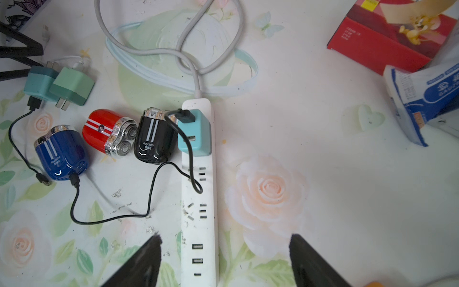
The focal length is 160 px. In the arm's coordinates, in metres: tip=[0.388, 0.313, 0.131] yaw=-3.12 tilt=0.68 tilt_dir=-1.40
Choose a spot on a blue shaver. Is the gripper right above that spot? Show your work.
Blue shaver: at (59, 147)
Spot straight below the gripper: (237, 211)
Gap right in the picture ~ -0.242 m
Gap up in the picture ~ 0.078 m
Picture right, in the arm's axes = (cos(yaw), sin(yaw)) = (cos(-3.12), sin(-3.12)) = (-1.000, -0.022)
Picture up, in the arm's axes = (-sin(yaw), cos(yaw)) = (0.022, -1.000)
Move = gap right * picture right + gap up * picture up = -0.242 * (-1.000, -0.022) + 0.078 * (0.022, -1.000) = (0.244, -0.073) m
New position = tip + move = (0.388, 0.313) + (0.244, -0.073) = (0.632, 0.240) m
Distance to move = sqrt(0.244**2 + (-0.073)**2) = 0.255 m
Lined up (within 0.02 m)? 0.255 >= 0.02, so no
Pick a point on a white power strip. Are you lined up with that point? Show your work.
White power strip: at (199, 229)
Spot straight below the gripper: (237, 211)
Gap right in the picture ~ -0.042 m
Gap up in the picture ~ -0.016 m
Picture right, in the arm's axes = (cos(yaw), sin(yaw)) = (cos(-3.12), sin(-3.12)) = (-1.000, -0.022)
Picture up, in the arm's axes = (-sin(yaw), cos(yaw)) = (0.022, -1.000)
Move = gap right * picture right + gap up * picture up = -0.042 * (-1.000, -0.022) + (-0.016) * (0.022, -1.000) = (0.042, 0.017) m
New position = tip + move = (0.388, 0.313) + (0.042, 0.017) = (0.430, 0.330) m
Distance to move = sqrt(0.042**2 + 0.017**2) = 0.045 m
Lined up (within 0.02 m)? 0.045 >= 0.02, so no
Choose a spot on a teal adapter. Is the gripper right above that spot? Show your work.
Teal adapter: at (42, 76)
Spot straight below the gripper: (237, 211)
Gap right in the picture ~ -0.305 m
Gap up in the picture ~ 0.189 m
Picture right, in the arm's axes = (cos(yaw), sin(yaw)) = (cos(-3.12), sin(-3.12)) = (-1.000, -0.022)
Picture up, in the arm's axes = (-sin(yaw), cos(yaw)) = (0.022, -1.000)
Move = gap right * picture right + gap up * picture up = -0.305 * (-1.000, -0.022) + 0.189 * (0.022, -1.000) = (0.309, -0.182) m
New position = tip + move = (0.388, 0.313) + (0.309, -0.182) = (0.697, 0.131) m
Distance to move = sqrt(0.309**2 + (-0.182)**2) = 0.359 m
Lined up (within 0.02 m)? 0.359 >= 0.02, so no
